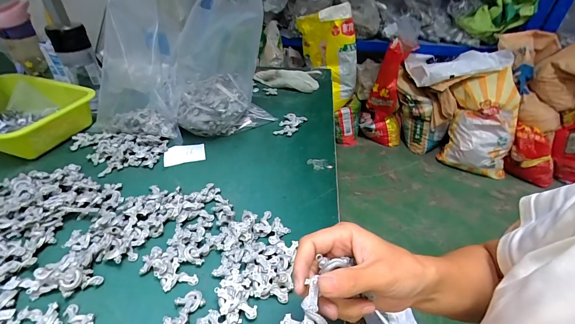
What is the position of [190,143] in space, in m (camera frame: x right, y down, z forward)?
(-0.196, -0.038, 0.573)

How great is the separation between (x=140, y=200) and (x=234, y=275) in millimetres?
200

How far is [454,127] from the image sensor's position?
1.739 m

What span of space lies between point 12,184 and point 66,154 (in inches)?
4.29

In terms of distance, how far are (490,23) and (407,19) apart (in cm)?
49.9

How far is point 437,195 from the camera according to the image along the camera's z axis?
159.6cm

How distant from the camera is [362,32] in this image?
1757 mm

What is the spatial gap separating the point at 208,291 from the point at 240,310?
1.92 inches

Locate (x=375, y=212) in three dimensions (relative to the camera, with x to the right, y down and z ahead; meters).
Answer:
(0.455, 0.259, 1.467)

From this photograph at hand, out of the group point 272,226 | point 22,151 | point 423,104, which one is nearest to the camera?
point 272,226

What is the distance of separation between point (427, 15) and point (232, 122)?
1.748m

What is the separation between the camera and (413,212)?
1.466 metres

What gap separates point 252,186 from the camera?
1.549 feet

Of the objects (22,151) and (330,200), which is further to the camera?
(22,151)

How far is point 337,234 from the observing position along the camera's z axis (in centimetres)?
22.6

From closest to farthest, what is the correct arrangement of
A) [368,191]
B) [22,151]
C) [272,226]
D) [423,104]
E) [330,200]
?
[272,226], [330,200], [22,151], [368,191], [423,104]

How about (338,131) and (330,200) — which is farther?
(338,131)

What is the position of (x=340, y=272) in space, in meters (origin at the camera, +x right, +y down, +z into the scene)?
(0.036, 0.076, 0.196)

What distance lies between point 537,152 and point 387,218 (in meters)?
0.908

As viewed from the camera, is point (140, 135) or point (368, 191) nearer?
point (140, 135)

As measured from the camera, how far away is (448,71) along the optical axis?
1.586 metres

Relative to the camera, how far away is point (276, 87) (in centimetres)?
77.7

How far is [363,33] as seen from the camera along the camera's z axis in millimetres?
1772
